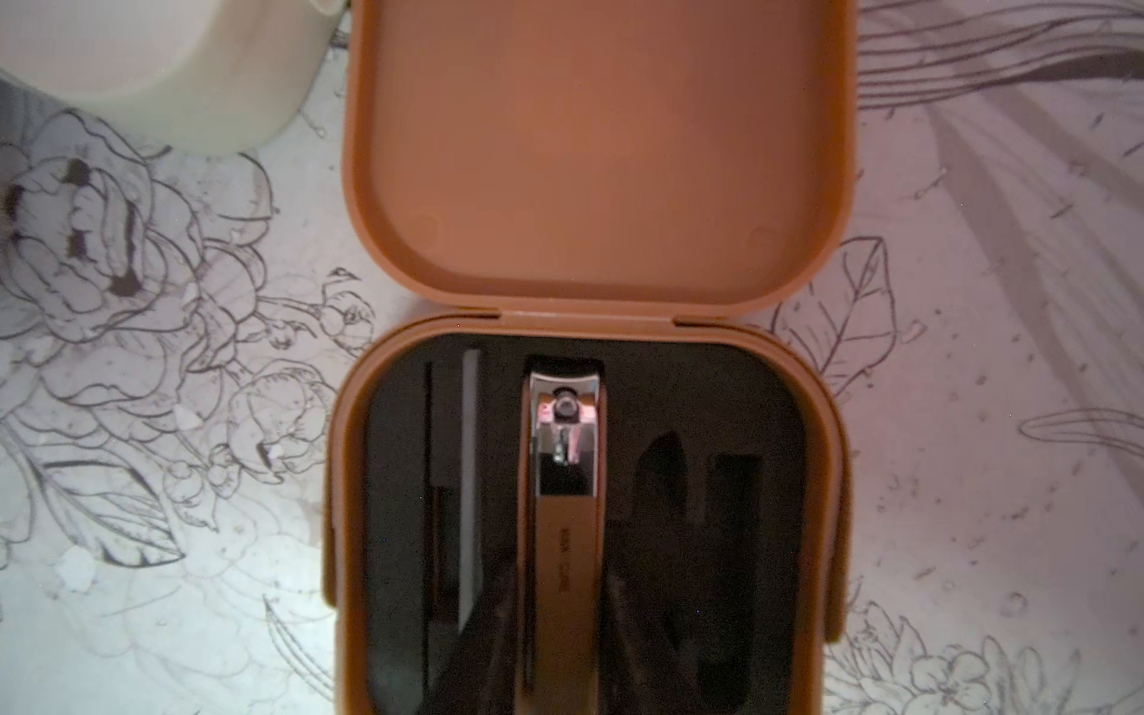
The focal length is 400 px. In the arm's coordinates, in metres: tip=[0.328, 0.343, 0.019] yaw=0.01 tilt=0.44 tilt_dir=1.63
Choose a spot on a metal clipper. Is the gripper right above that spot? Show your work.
Metal clipper: pixel (563, 495)
Where the gripper would land: (565, 577)
Offset right in the picture: about 0.000 m
Offset up in the picture: about 0.023 m
Picture right, in the arm's axes = (cos(yaw), sin(yaw)) = (cos(0.01), sin(0.01)) = (1.000, 0.010)
Picture up, in the arm's axes = (-sin(yaw), cos(yaw)) = (-0.010, 1.000)
Move = offset right * picture right + offset up * picture up = 0.000 * (1.000, 0.010) + 0.023 * (-0.010, 1.000) = (0.000, 0.023) m
Target = tip + move = (0.328, 0.343) + (0.000, 0.023) = (0.328, 0.366) m
Distance to move = sqrt(0.000^2 + 0.023^2) = 0.023 m
Lined up (within 0.02 m)? 0.023 >= 0.02, so no
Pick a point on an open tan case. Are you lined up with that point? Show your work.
Open tan case: pixel (346, 526)
Where the gripper would land: (565, 577)
Offset right in the picture: about -0.049 m
Offset up in the picture: about 0.013 m
Picture right, in the arm's axes = (cos(yaw), sin(yaw)) = (cos(0.01), sin(0.01)) = (1.000, 0.010)
Picture up, in the arm's axes = (-sin(yaw), cos(yaw)) = (-0.010, 1.000)
Move = offset right * picture right + offset up * picture up = -0.049 * (1.000, 0.010) + 0.013 * (-0.010, 1.000) = (-0.049, 0.013) m
Target = tip + move = (0.328, 0.343) + (-0.049, 0.013) = (0.279, 0.356) m
Distance to move = sqrt((-0.049)^2 + 0.013^2) = 0.051 m
Lined up (within 0.02 m)? 0.051 >= 0.02, so no
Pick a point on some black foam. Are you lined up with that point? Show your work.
Black foam: pixel (712, 397)
Where the gripper would land: (565, 577)
Offset right in the picture: about 0.033 m
Offset up in the picture: about 0.041 m
Picture right, in the arm's axes = (cos(yaw), sin(yaw)) = (cos(0.01), sin(0.01)) = (1.000, 0.010)
Picture up, in the arm's axes = (-sin(yaw), cos(yaw)) = (-0.010, 1.000)
Move = offset right * picture right + offset up * picture up = 0.033 * (1.000, 0.010) + 0.041 * (-0.010, 1.000) = (0.033, 0.041) m
Target = tip + move = (0.328, 0.343) + (0.033, 0.041) = (0.361, 0.384) m
Distance to move = sqrt(0.033^2 + 0.041^2) = 0.053 m
Lined up (within 0.02 m)? 0.053 >= 0.02, so no
